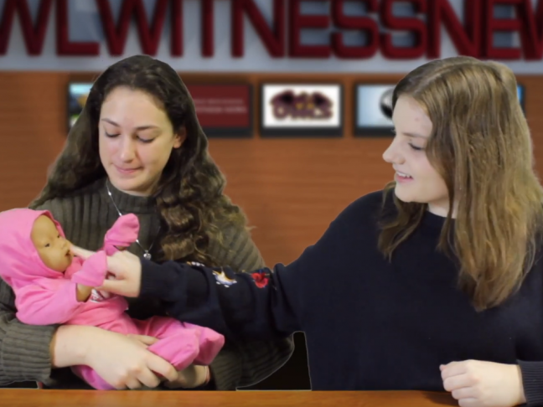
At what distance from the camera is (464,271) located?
4.83 feet

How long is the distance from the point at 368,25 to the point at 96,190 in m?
3.61

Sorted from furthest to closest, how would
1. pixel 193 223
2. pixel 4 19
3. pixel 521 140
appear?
pixel 4 19 → pixel 193 223 → pixel 521 140

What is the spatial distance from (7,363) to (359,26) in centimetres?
392

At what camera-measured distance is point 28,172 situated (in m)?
5.12

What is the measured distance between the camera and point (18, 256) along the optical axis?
156 centimetres

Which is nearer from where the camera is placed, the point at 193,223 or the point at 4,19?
the point at 193,223

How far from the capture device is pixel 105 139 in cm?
168

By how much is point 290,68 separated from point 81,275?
3.81 meters

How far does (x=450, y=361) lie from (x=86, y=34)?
4019mm

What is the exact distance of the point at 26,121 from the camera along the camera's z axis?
5083 mm

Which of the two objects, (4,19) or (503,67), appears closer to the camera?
(503,67)

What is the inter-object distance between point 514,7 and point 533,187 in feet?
13.6

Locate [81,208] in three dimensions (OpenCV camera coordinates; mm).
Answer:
(-402, 12, 1766)

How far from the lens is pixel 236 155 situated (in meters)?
5.21

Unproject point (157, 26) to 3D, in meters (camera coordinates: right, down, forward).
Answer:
(-0.68, -1.06, 4.95)

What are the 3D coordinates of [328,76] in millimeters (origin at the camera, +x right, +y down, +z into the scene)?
(361, -799, 5177)

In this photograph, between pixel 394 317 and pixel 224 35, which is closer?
pixel 394 317

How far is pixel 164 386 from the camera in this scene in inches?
63.8

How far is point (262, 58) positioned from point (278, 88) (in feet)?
0.69

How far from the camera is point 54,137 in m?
5.12

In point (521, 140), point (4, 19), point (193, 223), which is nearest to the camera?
point (521, 140)

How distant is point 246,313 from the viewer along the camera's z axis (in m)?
1.63
